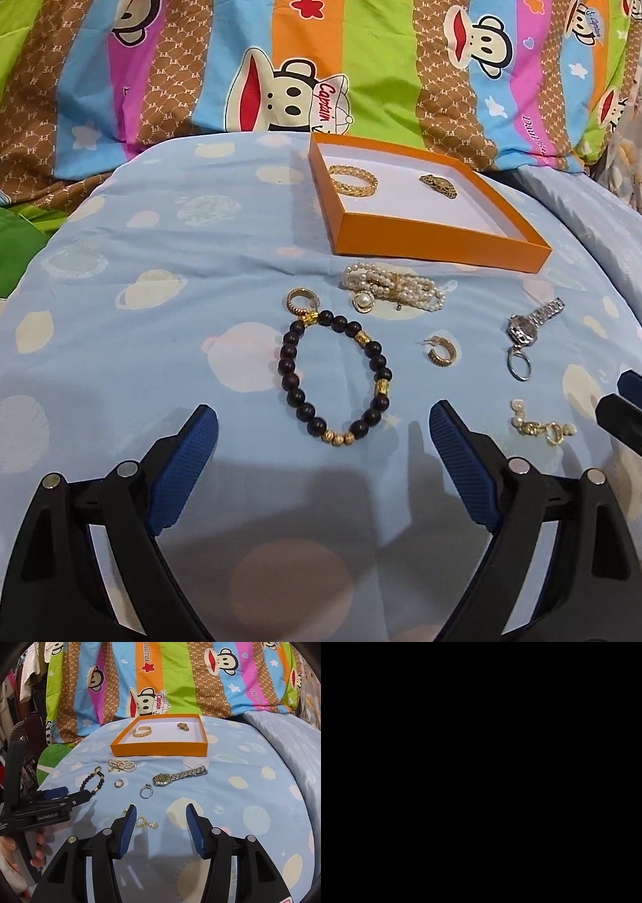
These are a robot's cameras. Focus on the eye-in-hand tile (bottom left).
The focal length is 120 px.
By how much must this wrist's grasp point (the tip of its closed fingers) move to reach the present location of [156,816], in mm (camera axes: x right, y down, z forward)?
(-7, 16, 30)

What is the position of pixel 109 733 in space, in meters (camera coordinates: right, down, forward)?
(-0.185, -0.159, 0.402)

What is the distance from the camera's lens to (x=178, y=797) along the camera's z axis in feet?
0.579

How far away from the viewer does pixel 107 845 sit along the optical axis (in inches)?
2.48

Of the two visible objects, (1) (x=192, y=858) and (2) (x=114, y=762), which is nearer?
(1) (x=192, y=858)

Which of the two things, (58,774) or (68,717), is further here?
(68,717)

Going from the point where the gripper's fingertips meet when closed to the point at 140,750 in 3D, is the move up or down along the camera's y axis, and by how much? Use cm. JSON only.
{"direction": "up", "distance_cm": 9.2}

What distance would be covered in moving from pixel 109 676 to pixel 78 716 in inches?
11.85

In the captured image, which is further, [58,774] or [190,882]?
[58,774]

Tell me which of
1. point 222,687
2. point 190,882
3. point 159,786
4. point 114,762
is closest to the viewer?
point 190,882

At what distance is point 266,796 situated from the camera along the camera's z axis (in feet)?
0.479

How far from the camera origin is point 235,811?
0.144 metres

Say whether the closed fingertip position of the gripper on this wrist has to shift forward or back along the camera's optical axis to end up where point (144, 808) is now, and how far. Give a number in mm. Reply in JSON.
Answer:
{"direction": "forward", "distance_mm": 41}

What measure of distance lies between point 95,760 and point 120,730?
17.5 centimetres

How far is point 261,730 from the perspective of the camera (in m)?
0.285

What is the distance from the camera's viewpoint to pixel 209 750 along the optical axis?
0.250 m

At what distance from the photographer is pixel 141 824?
0.152 m

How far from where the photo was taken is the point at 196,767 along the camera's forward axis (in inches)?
8.51

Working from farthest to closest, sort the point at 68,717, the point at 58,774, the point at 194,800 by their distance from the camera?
the point at 68,717 → the point at 58,774 → the point at 194,800

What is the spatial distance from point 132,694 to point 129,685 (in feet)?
0.179

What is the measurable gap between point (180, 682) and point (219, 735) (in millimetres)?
369

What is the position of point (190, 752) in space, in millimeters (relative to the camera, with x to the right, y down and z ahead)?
(57, -48, 235)

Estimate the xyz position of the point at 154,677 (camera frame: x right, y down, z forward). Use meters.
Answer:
(-0.032, -0.484, 0.463)

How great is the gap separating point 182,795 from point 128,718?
454 mm

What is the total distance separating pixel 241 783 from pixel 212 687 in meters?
0.498

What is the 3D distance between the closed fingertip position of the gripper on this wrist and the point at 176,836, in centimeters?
3.9

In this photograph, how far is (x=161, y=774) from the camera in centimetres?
20.8
